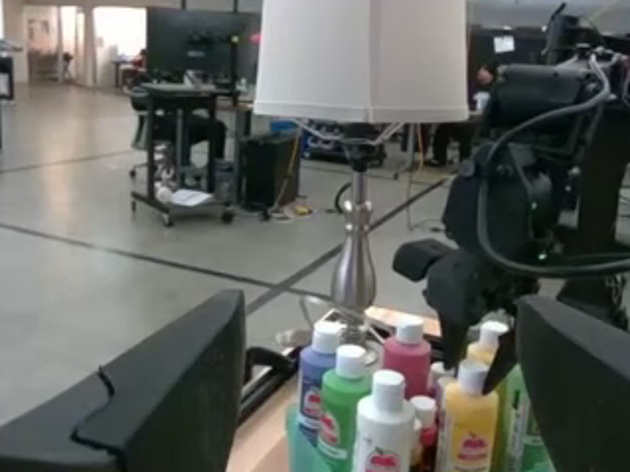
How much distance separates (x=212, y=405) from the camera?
0.286 ft

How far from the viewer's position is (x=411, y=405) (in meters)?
0.52

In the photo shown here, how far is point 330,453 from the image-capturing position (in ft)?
1.86

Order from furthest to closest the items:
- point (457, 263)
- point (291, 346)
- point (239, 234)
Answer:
1. point (239, 234)
2. point (291, 346)
3. point (457, 263)

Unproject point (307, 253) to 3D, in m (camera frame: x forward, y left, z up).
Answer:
(3.270, 0.037, -0.087)

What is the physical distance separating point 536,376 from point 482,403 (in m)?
0.41

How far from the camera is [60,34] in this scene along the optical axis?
5608mm

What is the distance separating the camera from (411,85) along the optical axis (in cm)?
61.0

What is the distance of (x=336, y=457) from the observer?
562 mm

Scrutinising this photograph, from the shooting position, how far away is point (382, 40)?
58.5 centimetres

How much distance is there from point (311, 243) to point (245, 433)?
2.75m

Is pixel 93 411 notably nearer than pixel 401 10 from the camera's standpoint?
Yes

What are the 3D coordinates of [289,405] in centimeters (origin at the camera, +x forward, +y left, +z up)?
(67.7, 2.6, -17.6)

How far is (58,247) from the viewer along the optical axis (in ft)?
10.29

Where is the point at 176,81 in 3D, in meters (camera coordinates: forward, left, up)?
(3.718, 0.806, 0.903)

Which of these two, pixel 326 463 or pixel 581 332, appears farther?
pixel 326 463

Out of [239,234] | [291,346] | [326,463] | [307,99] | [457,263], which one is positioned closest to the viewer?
[457,263]

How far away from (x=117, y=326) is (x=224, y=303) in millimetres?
2499

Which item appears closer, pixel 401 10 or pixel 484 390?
pixel 484 390

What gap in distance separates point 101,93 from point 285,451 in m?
5.82

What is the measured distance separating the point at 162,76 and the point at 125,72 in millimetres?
2119

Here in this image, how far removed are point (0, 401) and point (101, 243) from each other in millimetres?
1313

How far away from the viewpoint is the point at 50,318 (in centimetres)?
248.7
